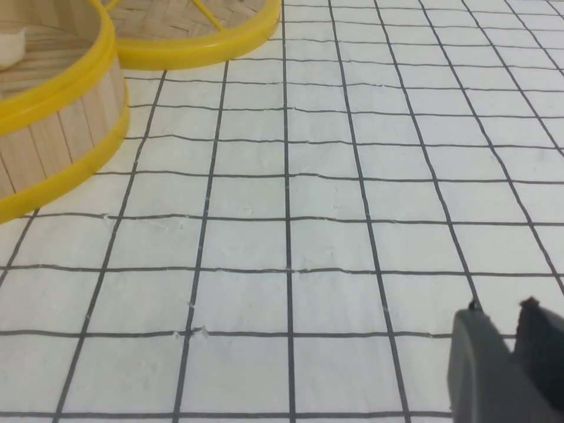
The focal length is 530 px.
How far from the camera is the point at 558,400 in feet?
0.29

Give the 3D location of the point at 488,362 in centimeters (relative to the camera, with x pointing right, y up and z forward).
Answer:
(3.4, -2.5, 8.8)

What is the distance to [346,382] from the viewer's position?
0.24 m

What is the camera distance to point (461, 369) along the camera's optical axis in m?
0.09

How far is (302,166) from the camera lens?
35.5cm

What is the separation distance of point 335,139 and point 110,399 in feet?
0.75

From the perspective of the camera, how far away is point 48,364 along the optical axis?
0.24m

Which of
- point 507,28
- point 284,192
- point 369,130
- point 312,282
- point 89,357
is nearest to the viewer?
point 89,357

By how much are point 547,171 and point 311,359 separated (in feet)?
0.72

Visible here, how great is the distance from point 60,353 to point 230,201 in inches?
5.05

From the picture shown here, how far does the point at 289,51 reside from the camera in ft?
1.57

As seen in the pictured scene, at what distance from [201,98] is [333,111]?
10.3 centimetres

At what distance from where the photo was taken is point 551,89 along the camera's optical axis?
1.449 feet

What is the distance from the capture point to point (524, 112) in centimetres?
41.3

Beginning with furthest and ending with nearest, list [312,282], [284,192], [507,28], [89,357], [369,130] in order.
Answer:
[507,28] > [369,130] > [284,192] > [312,282] > [89,357]

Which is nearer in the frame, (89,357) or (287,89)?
(89,357)

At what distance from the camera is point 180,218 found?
1.033 feet

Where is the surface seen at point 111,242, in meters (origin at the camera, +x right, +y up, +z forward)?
(-0.095, -0.018, 0.300)

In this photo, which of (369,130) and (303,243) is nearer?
(303,243)

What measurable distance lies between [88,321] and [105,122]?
0.450 ft

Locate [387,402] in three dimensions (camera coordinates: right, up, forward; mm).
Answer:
(46, -84, 231)

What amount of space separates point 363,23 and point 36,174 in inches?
13.75

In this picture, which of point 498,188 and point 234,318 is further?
point 498,188
